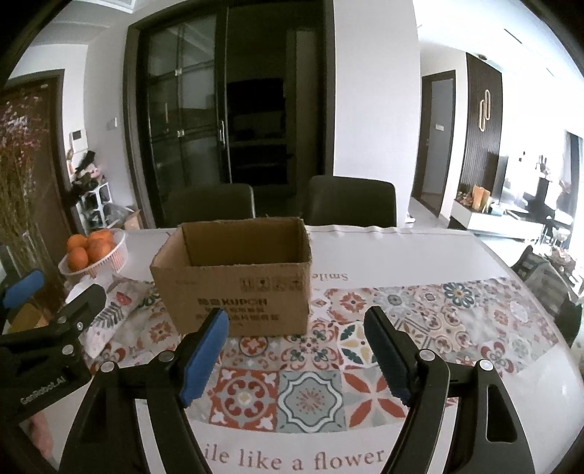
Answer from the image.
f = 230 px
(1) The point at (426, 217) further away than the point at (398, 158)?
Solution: yes
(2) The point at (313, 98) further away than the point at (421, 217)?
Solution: no
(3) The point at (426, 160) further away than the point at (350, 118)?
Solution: yes
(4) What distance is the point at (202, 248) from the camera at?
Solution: 1.4 feet
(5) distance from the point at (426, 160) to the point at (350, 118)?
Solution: 8.9 feet
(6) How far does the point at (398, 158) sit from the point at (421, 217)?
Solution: 5.2 feet
